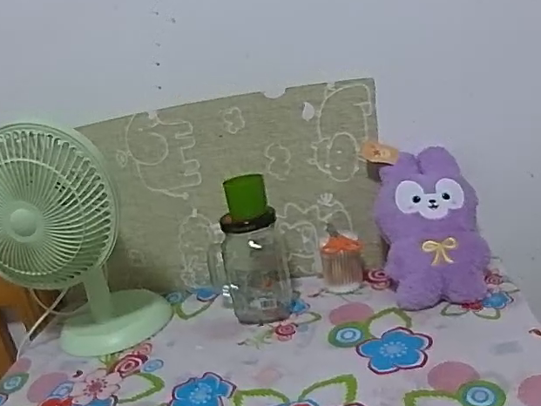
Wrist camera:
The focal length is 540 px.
What's the z-distance of the purple plush near (433, 231) from the camera?
Answer:
Along the camera's viewing axis, the purple plush near (433, 231) is 26.2 inches out.
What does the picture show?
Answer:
A pale green fan, a glass jar with a green item on its lid, a small clear container and a purple plush toy sit on a table in front of a board.
Planning a pinch grasp: is the purple plush near (433, 231) narrower than the 10 inches finger gap? Reply YES or NO.
Answer:
YES.
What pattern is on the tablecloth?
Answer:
Colourful flowers
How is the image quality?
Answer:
The image is somewhat soft and grainy, with dull lighting.
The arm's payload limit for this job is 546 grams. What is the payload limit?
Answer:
546 grams
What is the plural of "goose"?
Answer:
Geese
